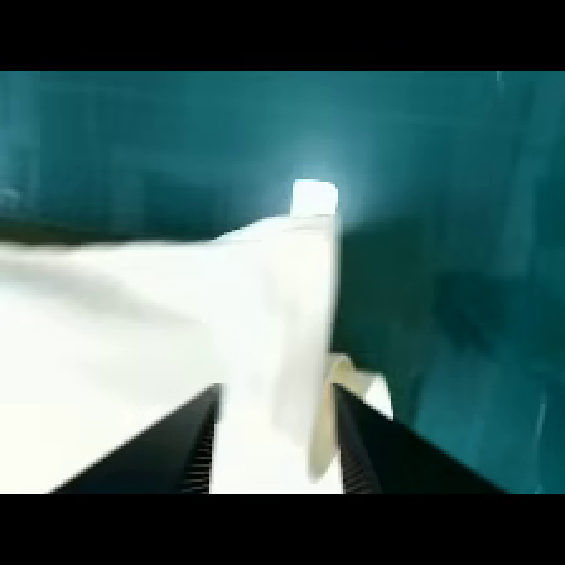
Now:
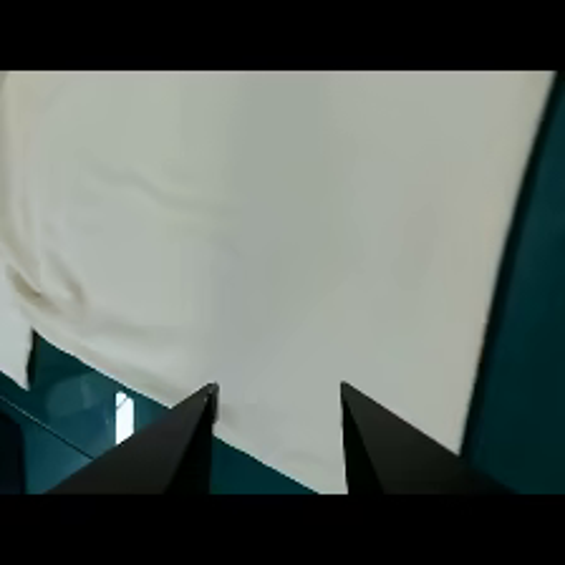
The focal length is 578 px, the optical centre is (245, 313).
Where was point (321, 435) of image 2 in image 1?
out of view
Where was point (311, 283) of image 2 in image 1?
out of view
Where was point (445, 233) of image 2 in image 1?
out of view
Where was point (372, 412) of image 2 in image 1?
on the gripper
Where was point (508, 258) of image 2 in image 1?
out of view
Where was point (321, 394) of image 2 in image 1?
out of view
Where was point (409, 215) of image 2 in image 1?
out of view
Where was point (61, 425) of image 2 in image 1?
out of view
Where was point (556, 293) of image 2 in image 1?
out of view
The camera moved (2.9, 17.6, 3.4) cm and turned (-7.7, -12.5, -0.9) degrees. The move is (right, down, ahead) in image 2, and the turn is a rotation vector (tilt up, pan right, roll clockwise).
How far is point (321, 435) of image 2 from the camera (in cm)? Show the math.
Match in image 1: out of view, so can't triangulate
Depth by eye ~ 37.7 cm
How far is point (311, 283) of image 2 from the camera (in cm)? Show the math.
Match in image 1: out of view, so can't triangulate
Depth by eye ~ 35.1 cm
